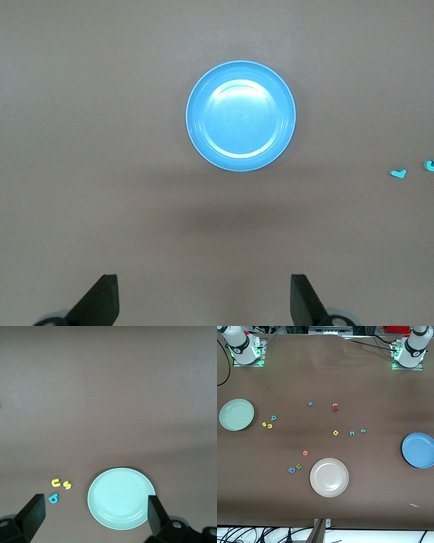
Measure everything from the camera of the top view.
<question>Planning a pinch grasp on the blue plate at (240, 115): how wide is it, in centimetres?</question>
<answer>19.8 cm.</answer>
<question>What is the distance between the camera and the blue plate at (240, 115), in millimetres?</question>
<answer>542 mm.</answer>
